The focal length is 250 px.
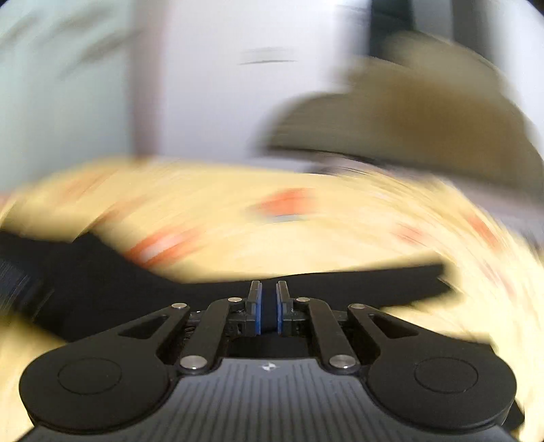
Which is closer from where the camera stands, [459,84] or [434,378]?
[434,378]

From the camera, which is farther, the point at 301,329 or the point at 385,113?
the point at 385,113

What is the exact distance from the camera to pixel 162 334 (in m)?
0.067

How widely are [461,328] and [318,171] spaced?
3.363ft

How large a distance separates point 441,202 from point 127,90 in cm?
163.3

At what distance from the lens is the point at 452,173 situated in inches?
44.65

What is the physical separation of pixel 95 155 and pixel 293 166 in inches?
42.01

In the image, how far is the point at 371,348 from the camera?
65mm

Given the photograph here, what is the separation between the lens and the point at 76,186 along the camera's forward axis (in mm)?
655

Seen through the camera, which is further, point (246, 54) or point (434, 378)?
point (246, 54)

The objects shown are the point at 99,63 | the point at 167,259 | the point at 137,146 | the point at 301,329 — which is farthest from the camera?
the point at 137,146

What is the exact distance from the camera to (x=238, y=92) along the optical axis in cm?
123.9

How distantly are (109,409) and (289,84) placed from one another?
55.15 inches

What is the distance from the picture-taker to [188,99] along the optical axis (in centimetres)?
130.0

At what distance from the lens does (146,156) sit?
57.36 inches

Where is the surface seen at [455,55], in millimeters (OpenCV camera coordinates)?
(1017, -959, 856)

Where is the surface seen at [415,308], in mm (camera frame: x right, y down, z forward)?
(163, 87, 242)

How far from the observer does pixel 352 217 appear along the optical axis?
468 mm

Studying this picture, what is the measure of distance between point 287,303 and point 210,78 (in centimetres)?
147.5

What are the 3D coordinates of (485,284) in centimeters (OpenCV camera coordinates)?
(31.4, 7.9, 26.7)

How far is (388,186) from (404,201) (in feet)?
0.395

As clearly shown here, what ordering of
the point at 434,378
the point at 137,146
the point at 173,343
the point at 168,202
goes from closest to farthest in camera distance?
the point at 434,378
the point at 173,343
the point at 168,202
the point at 137,146

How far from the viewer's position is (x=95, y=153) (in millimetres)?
1040
